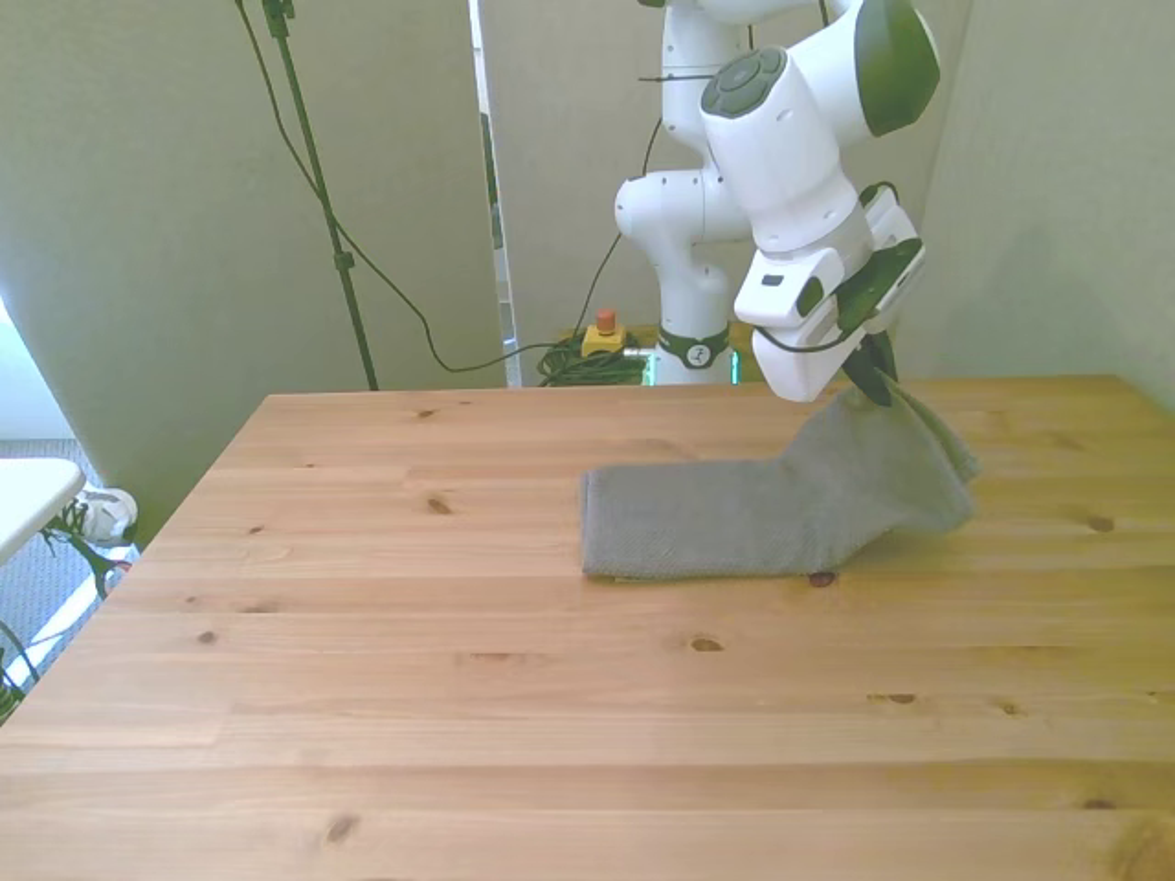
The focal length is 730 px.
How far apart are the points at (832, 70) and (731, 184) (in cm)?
11.9
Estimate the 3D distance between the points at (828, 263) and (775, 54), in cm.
15.7
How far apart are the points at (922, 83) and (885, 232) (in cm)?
12.0
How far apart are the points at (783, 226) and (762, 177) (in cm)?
4.6
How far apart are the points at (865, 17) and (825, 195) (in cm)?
14.0
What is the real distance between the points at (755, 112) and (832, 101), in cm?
10.0
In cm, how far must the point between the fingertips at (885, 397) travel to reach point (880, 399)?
1.5
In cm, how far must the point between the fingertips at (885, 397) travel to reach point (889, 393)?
1.6
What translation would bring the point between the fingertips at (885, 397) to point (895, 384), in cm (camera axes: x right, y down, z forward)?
0.3, -1.2, -1.4
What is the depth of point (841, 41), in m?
0.561
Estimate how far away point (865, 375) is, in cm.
67.8
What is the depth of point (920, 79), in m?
0.555
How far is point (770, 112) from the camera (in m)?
0.512
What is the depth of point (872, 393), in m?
0.704
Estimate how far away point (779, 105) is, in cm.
51.0
